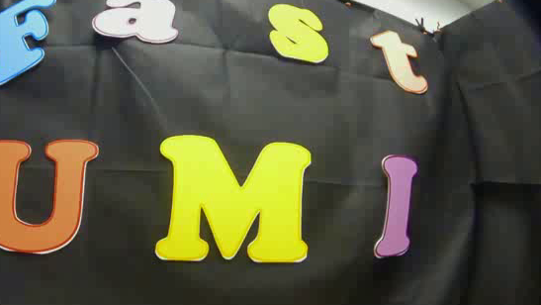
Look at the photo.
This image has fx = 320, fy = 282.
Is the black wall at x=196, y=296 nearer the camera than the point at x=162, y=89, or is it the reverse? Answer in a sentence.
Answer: Comparing the black wall at x=196, y=296 and the point at x=162, y=89, the smaller distance from the camera belongs to the black wall at x=196, y=296.
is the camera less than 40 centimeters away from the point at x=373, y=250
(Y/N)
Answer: N
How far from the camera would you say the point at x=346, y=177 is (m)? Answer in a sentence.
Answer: Measured from the camera, the point at x=346, y=177 is 0.809 meters away.
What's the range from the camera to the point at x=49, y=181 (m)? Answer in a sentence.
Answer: In this image, the depth of the point at x=49, y=181 is roughly 0.571 meters.
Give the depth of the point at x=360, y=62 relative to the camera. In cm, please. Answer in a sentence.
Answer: In camera coordinates, the point at x=360, y=62 has a depth of 90.2 centimeters.
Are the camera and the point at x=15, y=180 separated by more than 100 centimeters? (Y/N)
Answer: N
